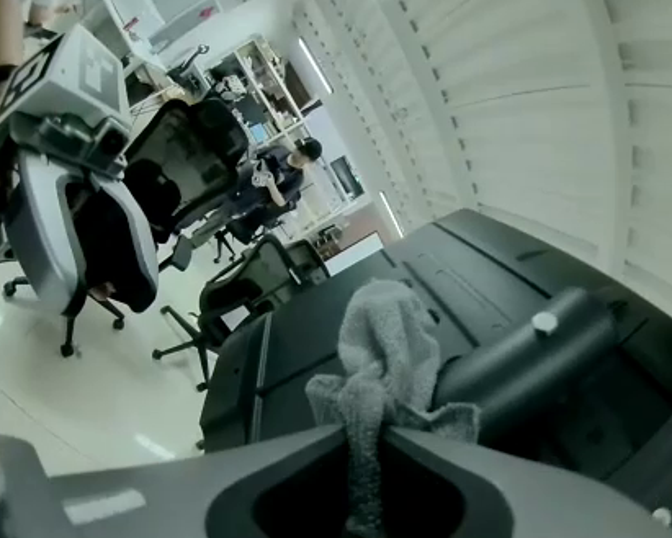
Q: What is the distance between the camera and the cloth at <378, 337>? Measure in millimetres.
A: 116 millimetres
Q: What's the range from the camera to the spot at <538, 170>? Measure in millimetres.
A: 1468 millimetres
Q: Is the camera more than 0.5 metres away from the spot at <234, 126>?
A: yes
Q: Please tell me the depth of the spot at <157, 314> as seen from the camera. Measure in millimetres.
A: 1561 millimetres
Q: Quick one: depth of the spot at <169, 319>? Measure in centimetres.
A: 164.2 centimetres
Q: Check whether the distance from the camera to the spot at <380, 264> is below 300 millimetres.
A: no
